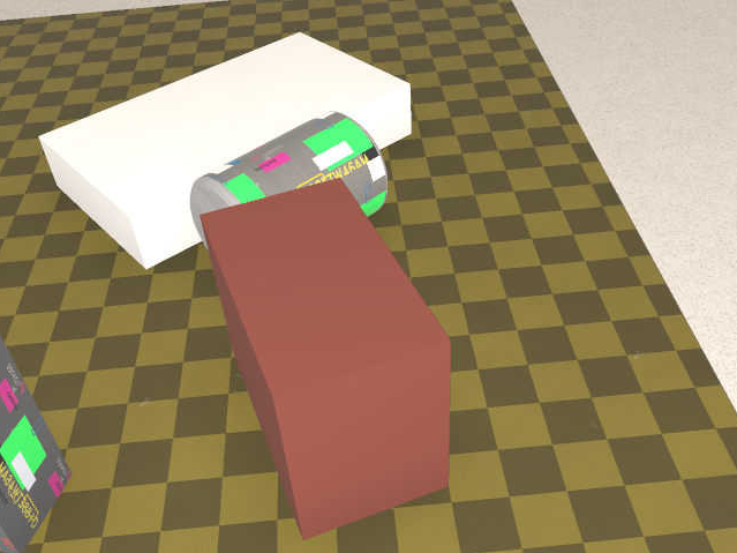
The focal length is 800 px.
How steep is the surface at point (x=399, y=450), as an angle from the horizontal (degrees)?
90
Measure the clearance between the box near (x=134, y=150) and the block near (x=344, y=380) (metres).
0.11
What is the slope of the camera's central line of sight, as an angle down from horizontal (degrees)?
40
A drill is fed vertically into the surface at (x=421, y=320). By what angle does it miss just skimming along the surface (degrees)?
90
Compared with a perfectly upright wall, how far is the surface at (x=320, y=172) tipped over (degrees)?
46
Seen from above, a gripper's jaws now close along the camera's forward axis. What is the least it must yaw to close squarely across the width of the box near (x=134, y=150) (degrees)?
41
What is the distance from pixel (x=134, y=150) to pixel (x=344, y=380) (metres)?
0.32
